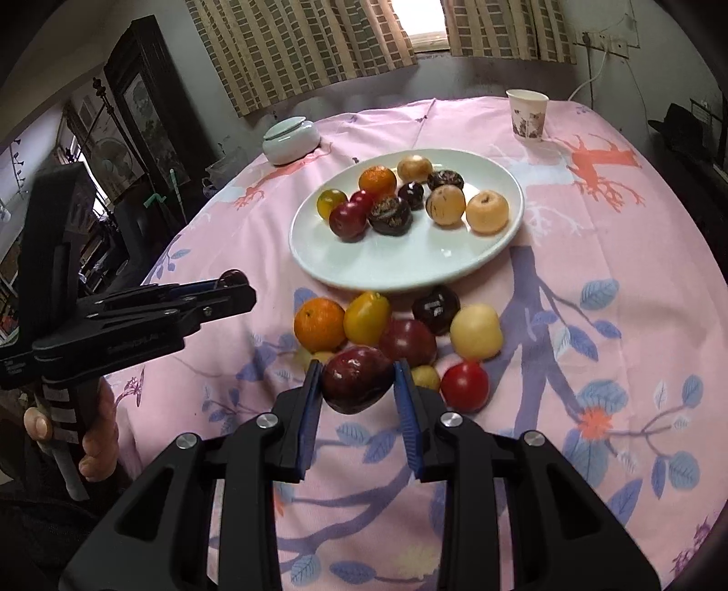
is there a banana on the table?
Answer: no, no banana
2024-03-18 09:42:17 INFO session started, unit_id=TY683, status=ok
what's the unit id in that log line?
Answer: TY683
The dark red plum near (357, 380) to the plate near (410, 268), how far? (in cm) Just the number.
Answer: 16.1
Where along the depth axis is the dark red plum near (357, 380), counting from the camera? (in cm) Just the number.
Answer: 10.8
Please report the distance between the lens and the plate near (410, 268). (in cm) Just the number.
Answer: 25.0
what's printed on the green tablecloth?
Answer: it's pink, with branches, leaves and deer
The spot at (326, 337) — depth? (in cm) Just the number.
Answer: 21.1
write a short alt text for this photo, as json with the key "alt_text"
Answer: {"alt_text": "a black gripper holding a dark red fruit over a table with a patterned cloth and more fruit"}
